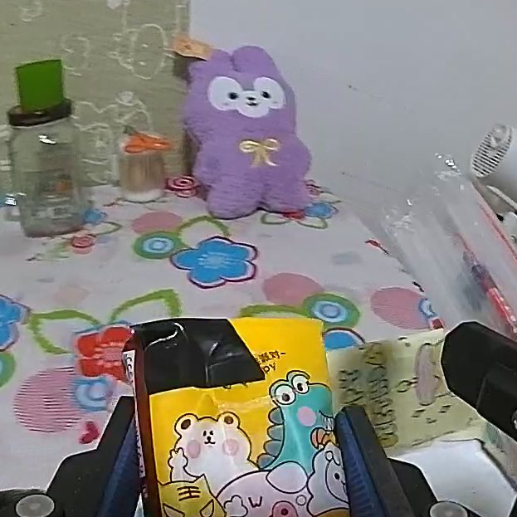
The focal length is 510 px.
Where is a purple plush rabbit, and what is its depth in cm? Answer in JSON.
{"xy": [250, 134], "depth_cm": 55.2}
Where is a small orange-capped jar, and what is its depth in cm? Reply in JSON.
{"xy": [143, 167], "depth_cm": 58.6}
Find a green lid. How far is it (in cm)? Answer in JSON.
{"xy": [41, 86], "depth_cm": 46.3}
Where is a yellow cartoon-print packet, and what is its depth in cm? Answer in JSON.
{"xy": [254, 482], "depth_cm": 9.8}
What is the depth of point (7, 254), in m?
0.504
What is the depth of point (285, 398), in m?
0.108
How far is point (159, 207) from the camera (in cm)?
59.5
